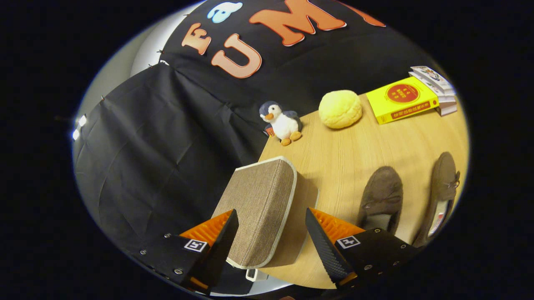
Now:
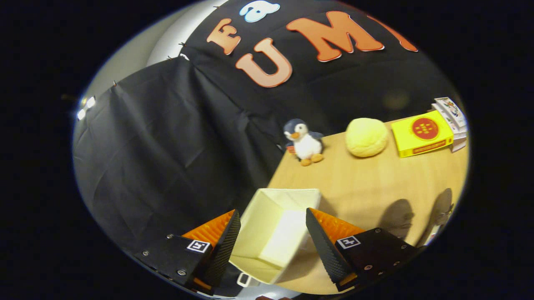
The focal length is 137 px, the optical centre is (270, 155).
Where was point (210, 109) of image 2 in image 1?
[194, 106]
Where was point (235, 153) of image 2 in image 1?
[223, 145]
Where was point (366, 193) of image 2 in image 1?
[346, 164]
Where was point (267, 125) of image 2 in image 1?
[250, 114]
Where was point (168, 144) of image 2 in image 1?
[159, 144]
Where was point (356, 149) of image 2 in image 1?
[329, 120]
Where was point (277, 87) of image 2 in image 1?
[251, 76]
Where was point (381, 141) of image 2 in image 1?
[353, 109]
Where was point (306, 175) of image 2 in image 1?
[287, 154]
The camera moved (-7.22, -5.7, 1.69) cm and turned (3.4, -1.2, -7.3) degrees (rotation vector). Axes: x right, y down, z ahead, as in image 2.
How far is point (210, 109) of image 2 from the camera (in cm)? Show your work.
In image 1: (194, 106)
Lens distortion: too large to triangulate
Depth ≈ 93.5 cm
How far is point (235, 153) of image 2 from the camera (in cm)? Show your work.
In image 1: (223, 145)
Lens distortion: small
Without the rotation = (223, 145) rotated by (-3.4, 1.2, 7.3) degrees = (227, 148)
Shift in x = 227 - 235 = -8 px, too small to triangulate
Depth ≈ 102.1 cm
